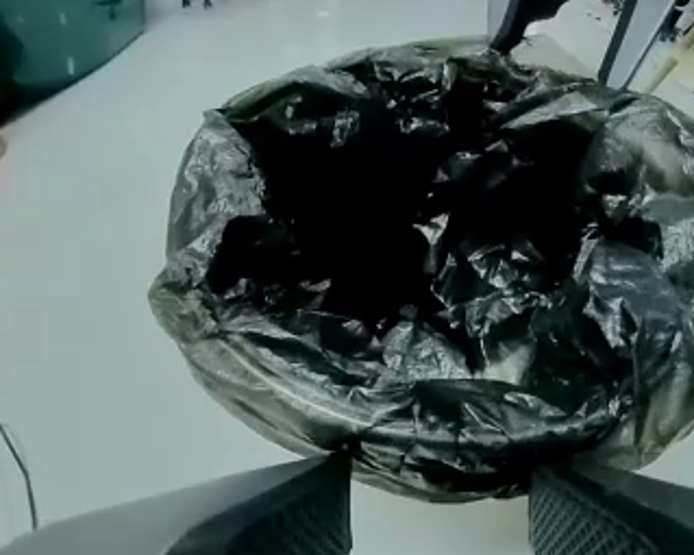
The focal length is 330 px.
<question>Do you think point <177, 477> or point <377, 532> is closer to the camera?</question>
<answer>It's point <377, 532>.</answer>
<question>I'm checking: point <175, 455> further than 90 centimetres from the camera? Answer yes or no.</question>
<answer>no</answer>
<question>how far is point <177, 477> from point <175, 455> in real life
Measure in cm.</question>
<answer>Roughly 2.6 centimetres.</answer>
